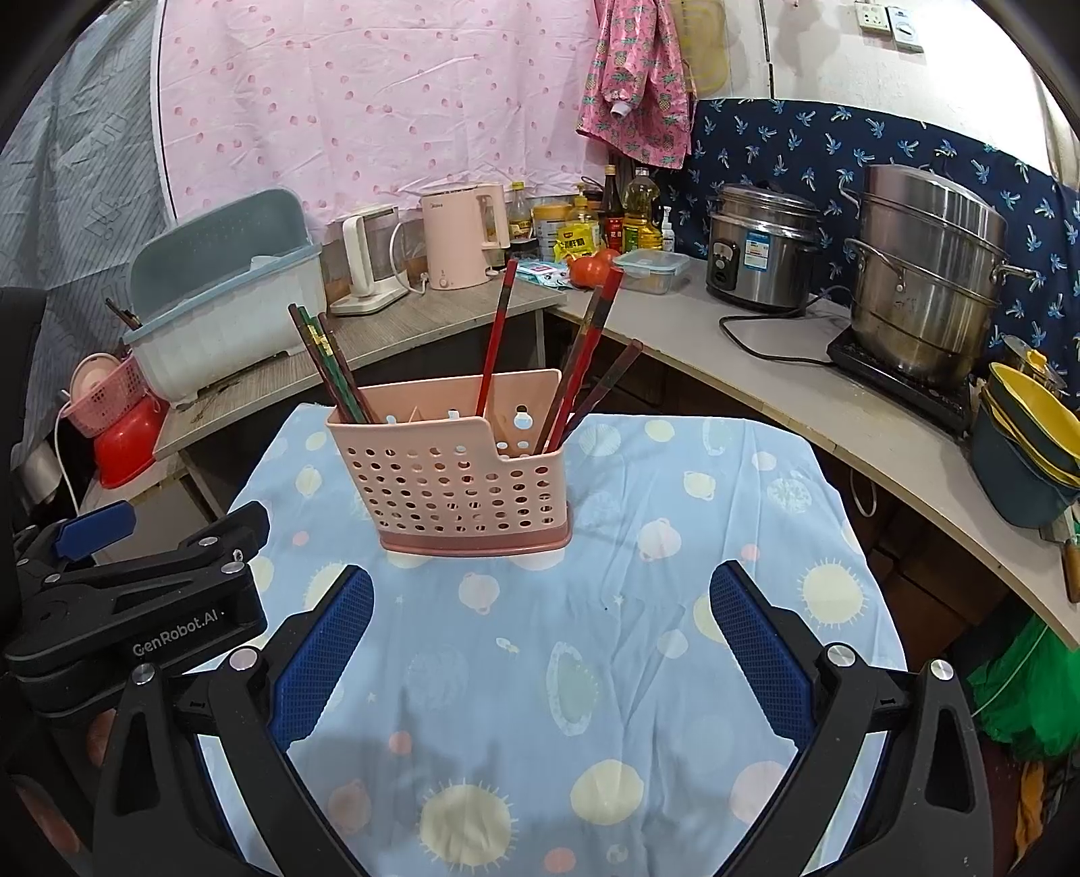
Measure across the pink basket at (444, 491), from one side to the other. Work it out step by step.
Actual size ≈ 15.7 cm
Edge pixels: (441, 378), (454, 555)
Size in pixels = √((454 − 441)² + (555 − 378)²) = 177 px
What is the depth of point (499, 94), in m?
0.785
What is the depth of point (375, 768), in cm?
21.3
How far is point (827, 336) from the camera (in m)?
0.680
